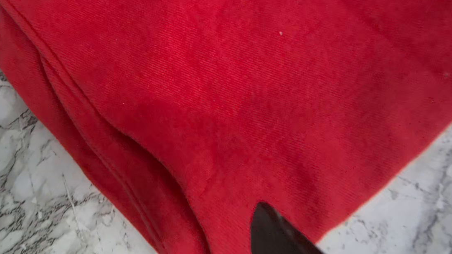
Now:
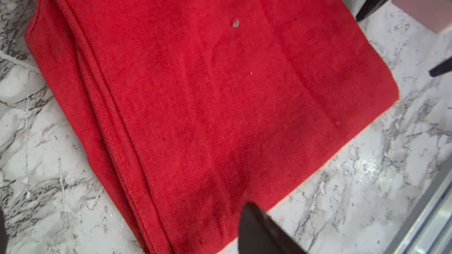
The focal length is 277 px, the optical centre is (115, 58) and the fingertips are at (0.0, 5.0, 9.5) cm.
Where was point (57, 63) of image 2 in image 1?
[24, 75]
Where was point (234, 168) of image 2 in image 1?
[289, 164]
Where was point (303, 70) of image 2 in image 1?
[367, 8]
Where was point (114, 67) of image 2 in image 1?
[84, 65]
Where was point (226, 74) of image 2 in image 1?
[244, 43]
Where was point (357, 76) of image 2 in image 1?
out of view
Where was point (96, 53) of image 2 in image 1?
[58, 55]
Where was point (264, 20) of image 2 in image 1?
out of view
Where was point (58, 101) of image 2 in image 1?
[35, 113]
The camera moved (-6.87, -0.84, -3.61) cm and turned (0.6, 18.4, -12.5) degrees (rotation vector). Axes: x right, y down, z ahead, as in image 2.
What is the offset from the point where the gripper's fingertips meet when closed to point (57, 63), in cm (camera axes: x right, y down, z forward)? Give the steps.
In image 1: (24, 75)
Lens distortion: small
Without the rotation = (24, 75) rotated by (-0.6, -18.4, 12.5) degrees = (-92, 47)
Parallax in x = -92 - 57 = -149 px
Pixels from centre = -92 - 115 = -207 px
Depth = (focal length × move right - pixels from centre × move ahead) / parallax = (277 × (-6.87) - (-207) × (-3.61)) / (-149) = (-1902.99 - 747.27) / (-149) = -2650.26 / (-149) = 17.8 cm
Right of the camera = (x - centre x) × depth / focal length = (57 - 115) × 17.8 / 277 = -3.7 cm
Down from the camera = (y - centre y) × depth / focal length = (63 - 58) × 17.8 / 277 = 0.3 cm
From the fingertips = (right, down, depth) - fingertips = (-3.7, 0.3, 17.8) - (0.0, 5.0, 9.5) = (-3.7, -4.7, 8.3) cm
Between the fingers? no
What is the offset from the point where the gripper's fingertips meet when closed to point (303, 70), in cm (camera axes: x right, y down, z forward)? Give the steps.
In image 1: (367, 8)
Lens distortion: small
Without the rotation = (367, 8) rotated by (-0.6, -18.4, 12.5) degrees = (241, 57)
Parallax in x = 241 - 303 = -62 px
Pixels from centre = 241 - 115 = 126 px
Depth = (focal length × move right - pixels from centre × move ahead) / parallax = (277 × (-6.87) - 126 × (-3.61)) / (-62) = (-1902.99 - (-454.86)) / (-62) = -1448.13 / (-62) = 23.4 cm
Right of the camera = (x - centre x) × depth / focal length = (303 - 115) × 23.4 / 277 = 15.9 cm
Down from the camera = (y - centre y) × depth / focal length = (70 - 58) × 23.4 / 277 = 1.0 cm
From the fingertips = (right, down, depth) - fingertips = (15.9, 1.0, 23.4) - (0.0, 5.0, 9.5) = (15.9, -4.0, 13.9) cm
Between the fingers? no
